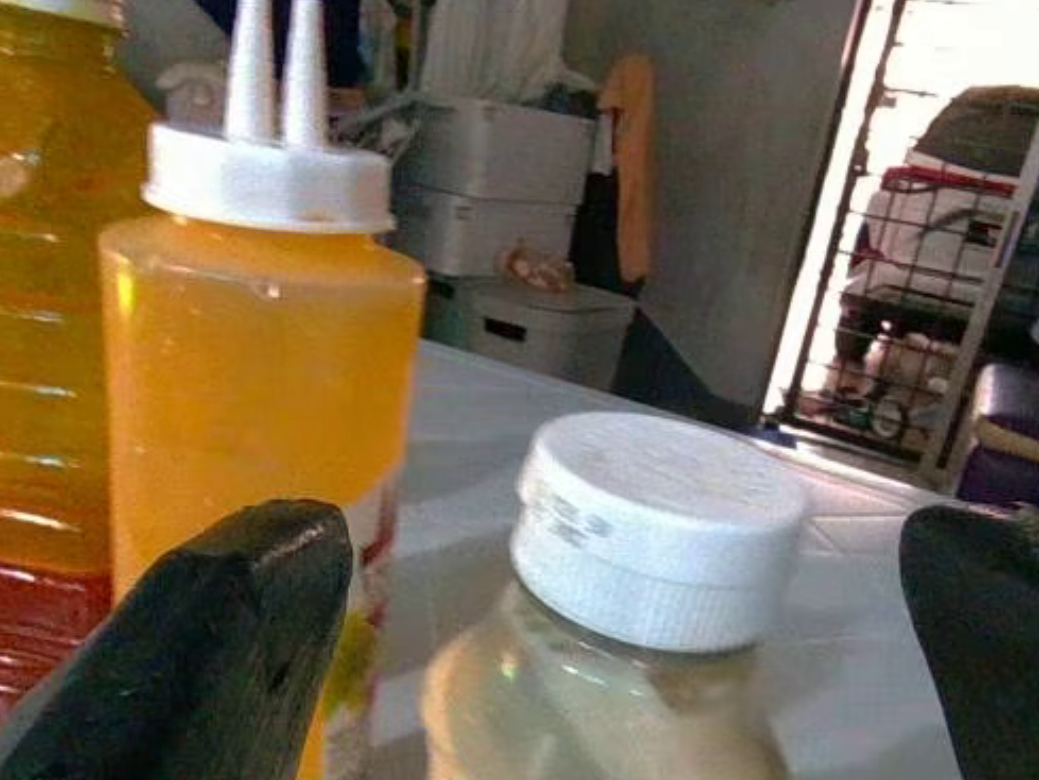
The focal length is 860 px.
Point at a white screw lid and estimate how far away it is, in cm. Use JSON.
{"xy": [657, 526], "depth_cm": 10.5}
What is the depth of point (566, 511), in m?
0.11
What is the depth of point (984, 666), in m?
0.08
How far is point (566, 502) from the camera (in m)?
0.11
